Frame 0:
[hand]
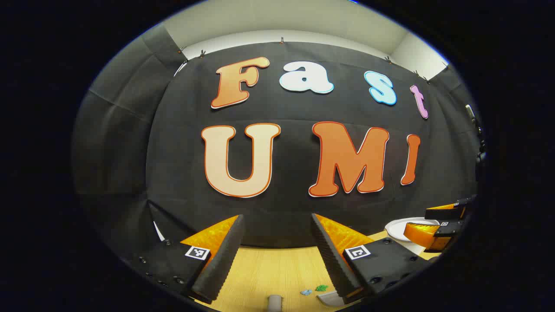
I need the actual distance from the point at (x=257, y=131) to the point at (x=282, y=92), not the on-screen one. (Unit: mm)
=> 176
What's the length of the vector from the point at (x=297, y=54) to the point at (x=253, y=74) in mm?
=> 226
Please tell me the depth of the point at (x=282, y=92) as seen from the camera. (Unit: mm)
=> 419
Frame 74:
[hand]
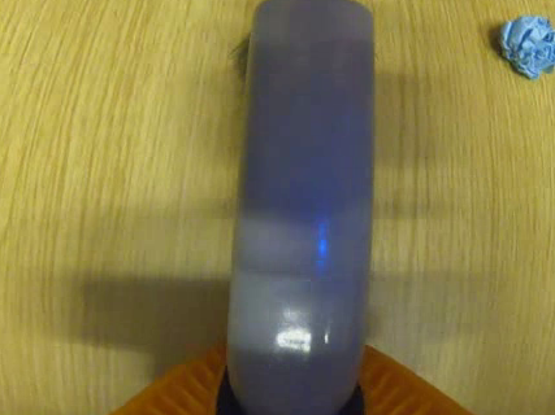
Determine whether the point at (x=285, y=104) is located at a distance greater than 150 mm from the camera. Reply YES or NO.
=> NO
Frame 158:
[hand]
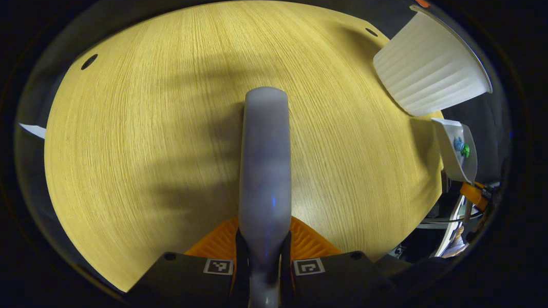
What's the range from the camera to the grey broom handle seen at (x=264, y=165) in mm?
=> 100
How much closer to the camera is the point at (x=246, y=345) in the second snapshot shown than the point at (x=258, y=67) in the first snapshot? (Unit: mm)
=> 319
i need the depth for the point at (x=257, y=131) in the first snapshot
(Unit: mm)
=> 415
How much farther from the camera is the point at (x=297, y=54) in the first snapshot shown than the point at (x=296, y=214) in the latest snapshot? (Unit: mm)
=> 279
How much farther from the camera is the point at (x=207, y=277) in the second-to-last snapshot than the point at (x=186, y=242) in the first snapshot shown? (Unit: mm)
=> 82
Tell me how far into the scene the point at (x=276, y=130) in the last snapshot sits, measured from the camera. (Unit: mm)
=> 105
